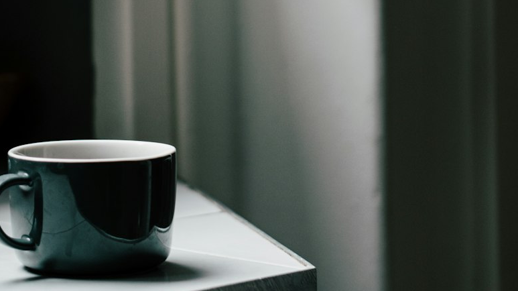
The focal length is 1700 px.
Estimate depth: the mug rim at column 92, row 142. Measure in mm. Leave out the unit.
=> 1078
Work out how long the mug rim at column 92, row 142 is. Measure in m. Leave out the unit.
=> 0.104
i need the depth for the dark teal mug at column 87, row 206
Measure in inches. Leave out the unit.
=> 39.9
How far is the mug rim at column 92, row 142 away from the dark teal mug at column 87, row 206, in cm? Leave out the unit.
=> 7.2
